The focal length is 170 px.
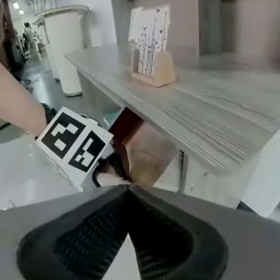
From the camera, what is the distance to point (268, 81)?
0.279 metres

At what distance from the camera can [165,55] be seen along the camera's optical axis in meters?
0.276

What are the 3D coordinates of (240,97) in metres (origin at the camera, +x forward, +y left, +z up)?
(0.241, -0.156, 0.059)

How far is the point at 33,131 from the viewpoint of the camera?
24.6 centimetres

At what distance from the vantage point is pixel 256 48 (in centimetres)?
42.3

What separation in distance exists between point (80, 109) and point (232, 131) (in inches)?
49.38

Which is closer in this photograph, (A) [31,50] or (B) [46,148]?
(B) [46,148]

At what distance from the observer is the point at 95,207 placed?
0.299 feet

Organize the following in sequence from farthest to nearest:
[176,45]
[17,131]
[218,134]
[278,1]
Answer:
1. [17,131]
2. [176,45]
3. [278,1]
4. [218,134]

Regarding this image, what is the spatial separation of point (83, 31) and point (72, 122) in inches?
59.17

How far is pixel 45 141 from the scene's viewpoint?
0.723 feet

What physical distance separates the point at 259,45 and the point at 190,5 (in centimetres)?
31.5

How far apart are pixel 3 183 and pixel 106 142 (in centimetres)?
82.4

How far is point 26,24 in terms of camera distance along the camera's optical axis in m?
3.968

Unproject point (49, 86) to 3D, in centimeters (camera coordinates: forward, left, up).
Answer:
(187.0, 110.6, 62.1)

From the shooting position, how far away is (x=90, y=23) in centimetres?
151.6

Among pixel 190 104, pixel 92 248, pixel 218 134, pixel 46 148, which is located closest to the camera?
pixel 92 248

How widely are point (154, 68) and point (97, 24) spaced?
150.2cm

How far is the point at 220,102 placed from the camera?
0.775ft

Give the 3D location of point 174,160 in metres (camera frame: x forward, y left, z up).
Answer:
(0.276, -0.054, -0.033)

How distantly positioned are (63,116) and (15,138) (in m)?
1.066
